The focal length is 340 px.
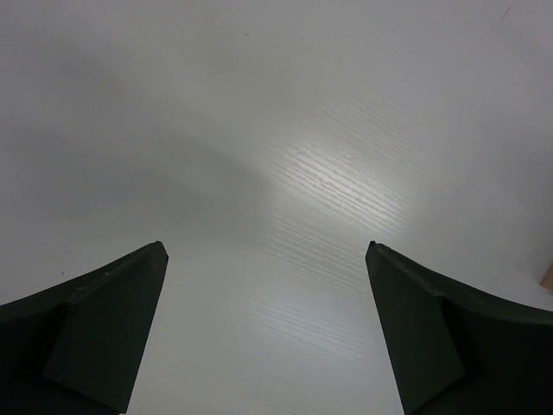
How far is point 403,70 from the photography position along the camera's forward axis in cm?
27.1

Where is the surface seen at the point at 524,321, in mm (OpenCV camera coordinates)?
(43, 20, 60)

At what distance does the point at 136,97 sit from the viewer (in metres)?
0.245

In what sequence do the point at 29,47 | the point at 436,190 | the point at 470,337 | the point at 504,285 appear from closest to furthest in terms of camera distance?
the point at 470,337 → the point at 29,47 → the point at 436,190 → the point at 504,285

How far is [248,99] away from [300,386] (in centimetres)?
25.9

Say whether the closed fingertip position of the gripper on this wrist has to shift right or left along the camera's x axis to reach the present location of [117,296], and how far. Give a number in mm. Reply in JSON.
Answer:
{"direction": "left", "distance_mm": 45}

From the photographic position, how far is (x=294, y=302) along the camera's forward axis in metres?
0.297

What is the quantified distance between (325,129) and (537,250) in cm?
24.6

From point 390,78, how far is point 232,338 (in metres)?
0.255

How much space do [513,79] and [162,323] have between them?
1.194 feet

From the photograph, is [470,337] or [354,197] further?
[354,197]

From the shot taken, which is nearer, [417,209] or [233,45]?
[233,45]

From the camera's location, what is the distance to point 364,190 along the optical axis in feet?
0.940

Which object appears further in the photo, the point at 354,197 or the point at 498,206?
the point at 498,206

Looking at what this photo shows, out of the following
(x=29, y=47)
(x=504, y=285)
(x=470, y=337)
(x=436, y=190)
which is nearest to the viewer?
(x=470, y=337)

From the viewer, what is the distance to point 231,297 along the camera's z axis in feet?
0.941

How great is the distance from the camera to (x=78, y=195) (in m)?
0.252

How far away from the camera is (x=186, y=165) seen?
26.0cm

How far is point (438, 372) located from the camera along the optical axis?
3.35 inches

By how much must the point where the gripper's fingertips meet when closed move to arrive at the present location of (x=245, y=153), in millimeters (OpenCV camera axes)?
(-20, -61, 116)

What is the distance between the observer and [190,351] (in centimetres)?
29.1

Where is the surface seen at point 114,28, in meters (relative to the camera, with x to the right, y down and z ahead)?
(-0.115, -0.125, 0.234)

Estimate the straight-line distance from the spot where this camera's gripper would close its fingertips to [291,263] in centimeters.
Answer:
14.4

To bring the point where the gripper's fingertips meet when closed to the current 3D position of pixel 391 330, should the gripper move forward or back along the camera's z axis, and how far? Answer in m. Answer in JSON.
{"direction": "back", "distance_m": 0.029}

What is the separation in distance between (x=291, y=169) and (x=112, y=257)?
157 mm

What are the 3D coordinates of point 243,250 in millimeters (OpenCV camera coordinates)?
(-30, 35, 280)

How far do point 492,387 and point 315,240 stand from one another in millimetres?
223
